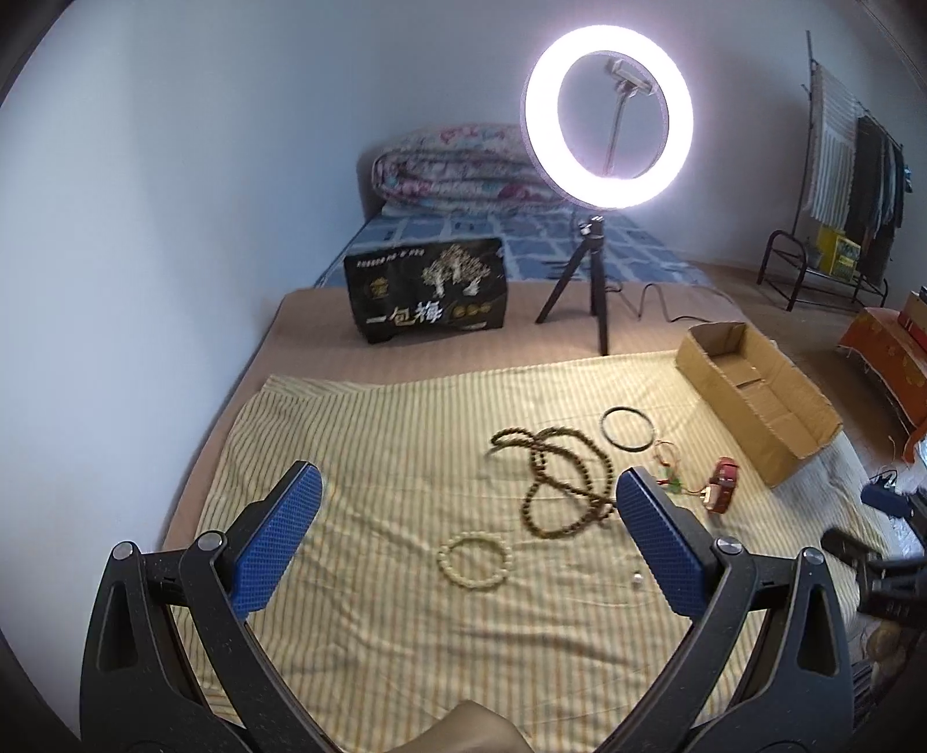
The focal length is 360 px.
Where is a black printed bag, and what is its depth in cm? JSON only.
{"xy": [426, 295], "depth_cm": 50.7}
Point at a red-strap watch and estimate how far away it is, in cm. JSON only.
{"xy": [722, 493], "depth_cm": 26.4}
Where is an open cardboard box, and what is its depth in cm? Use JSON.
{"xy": [759, 399], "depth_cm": 40.3}
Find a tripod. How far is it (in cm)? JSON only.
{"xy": [596, 259], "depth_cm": 47.7}
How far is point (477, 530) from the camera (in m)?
0.302
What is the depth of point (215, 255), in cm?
40.7
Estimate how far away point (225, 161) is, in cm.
38.2
